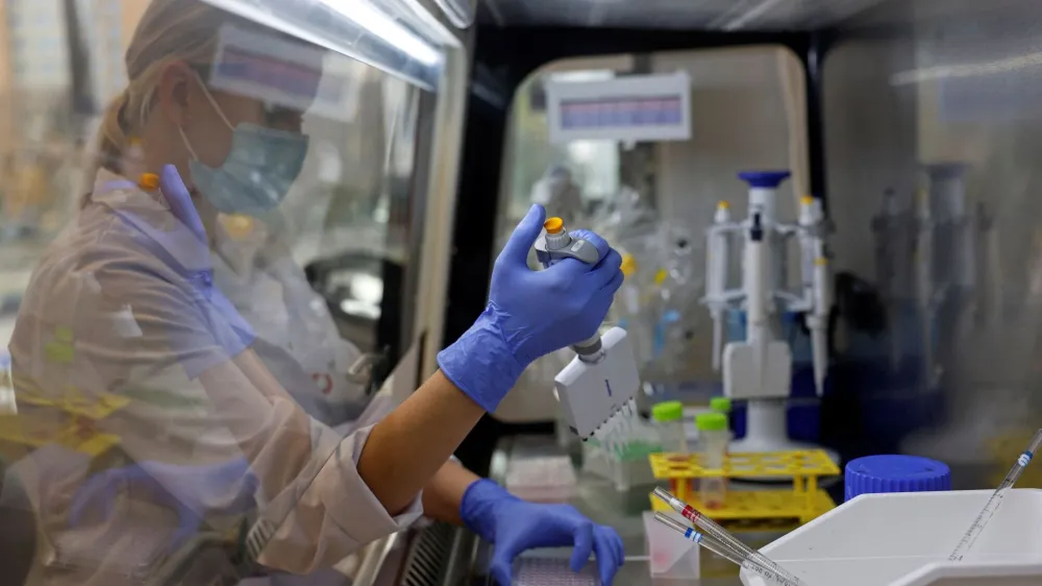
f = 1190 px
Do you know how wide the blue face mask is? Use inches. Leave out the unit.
5.6
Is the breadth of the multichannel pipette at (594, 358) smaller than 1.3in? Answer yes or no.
No
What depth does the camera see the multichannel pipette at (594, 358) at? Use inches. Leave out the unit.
42.4
